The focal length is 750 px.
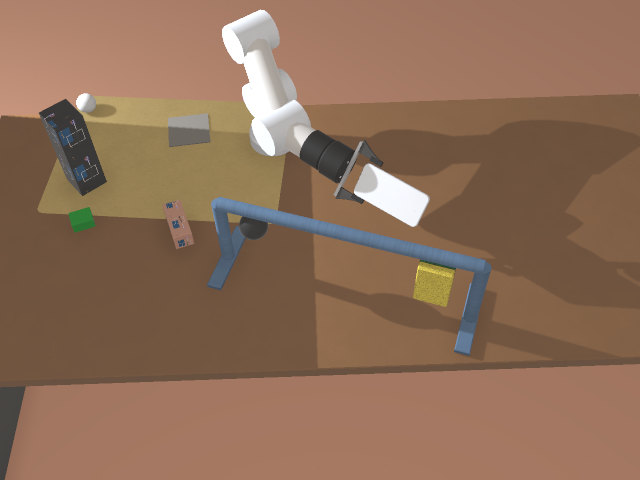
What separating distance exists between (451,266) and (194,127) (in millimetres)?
784

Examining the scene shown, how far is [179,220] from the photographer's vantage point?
1586 millimetres

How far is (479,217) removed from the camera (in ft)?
5.347

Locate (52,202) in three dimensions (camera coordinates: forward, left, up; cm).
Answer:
(167.6, 60.0, 8.4)

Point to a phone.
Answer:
[391,195]

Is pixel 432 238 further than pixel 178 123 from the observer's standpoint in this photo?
No

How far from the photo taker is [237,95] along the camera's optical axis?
2.853 metres

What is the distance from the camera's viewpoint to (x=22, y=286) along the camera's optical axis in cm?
154.0

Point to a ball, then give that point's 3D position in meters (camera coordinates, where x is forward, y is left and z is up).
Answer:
[252, 228], at (1.422, 0.128, 0.022)

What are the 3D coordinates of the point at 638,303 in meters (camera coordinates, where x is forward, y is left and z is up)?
(1.490, -0.635, -0.127)

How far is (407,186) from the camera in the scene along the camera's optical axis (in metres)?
1.441

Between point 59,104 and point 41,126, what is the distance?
0.961 feet

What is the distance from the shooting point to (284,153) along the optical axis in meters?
1.748

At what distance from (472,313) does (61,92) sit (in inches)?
81.33

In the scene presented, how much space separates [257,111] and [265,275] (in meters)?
0.373

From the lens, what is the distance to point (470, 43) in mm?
3017

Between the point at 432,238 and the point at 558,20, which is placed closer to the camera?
the point at 432,238

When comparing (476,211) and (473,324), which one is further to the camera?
(476,211)

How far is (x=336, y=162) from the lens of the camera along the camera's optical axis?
145.9cm
